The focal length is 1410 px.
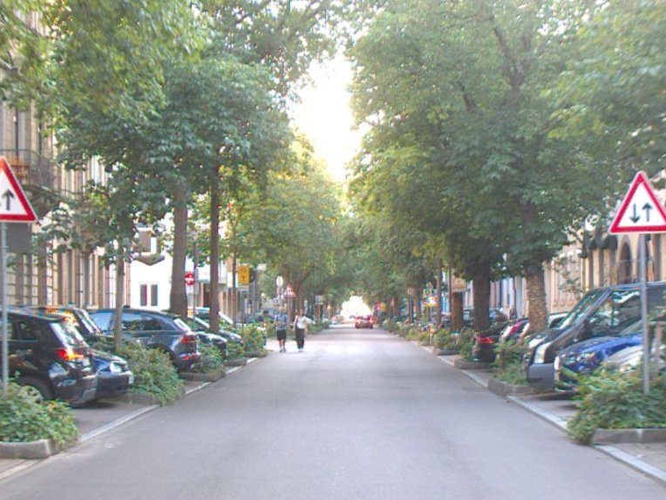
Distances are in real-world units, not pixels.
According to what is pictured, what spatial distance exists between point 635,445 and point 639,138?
3964 millimetres

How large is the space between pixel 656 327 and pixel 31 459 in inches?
325

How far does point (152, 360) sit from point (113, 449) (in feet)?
32.1

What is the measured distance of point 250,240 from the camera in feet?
172

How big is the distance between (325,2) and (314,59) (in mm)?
2685

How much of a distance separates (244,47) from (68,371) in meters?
14.7

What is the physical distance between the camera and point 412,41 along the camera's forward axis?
28.9m

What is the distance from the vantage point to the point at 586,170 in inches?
1331

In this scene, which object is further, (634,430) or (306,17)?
(306,17)

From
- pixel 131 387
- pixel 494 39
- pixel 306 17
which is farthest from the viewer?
pixel 306 17

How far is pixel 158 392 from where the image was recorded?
2562 cm

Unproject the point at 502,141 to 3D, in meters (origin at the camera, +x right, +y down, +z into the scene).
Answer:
(3.58, -2.18, 30.01)

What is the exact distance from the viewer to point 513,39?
2907 centimetres

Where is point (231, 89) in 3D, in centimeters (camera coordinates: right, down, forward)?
(-184, -277, 2578)

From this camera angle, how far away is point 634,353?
20.2m

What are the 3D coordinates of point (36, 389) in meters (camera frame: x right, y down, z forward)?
(-3.57, 1.59, 16.92)

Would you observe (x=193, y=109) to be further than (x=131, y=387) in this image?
Yes

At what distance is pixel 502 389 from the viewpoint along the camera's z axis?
29.4 metres

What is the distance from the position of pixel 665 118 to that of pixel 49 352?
9043 mm

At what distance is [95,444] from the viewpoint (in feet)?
58.6

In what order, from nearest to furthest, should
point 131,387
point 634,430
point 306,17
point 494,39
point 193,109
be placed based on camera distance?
point 634,430 → point 131,387 → point 193,109 → point 494,39 → point 306,17

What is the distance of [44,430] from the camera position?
54.5 feet

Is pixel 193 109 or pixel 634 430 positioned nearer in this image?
pixel 634 430
